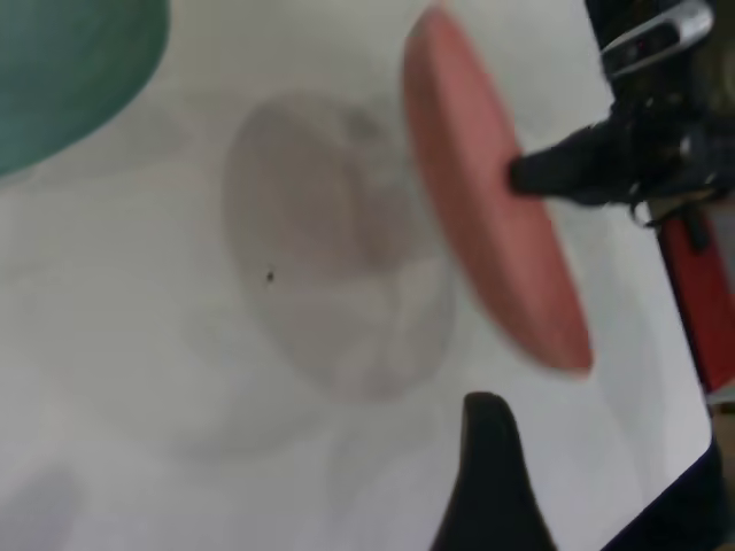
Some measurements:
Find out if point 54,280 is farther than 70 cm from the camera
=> nope
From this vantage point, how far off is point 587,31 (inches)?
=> 29.7 in
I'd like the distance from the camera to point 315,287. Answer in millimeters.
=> 422 mm
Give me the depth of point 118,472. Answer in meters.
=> 0.320 m
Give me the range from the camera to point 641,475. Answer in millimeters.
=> 633 mm
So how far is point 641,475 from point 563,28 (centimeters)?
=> 44.3 cm
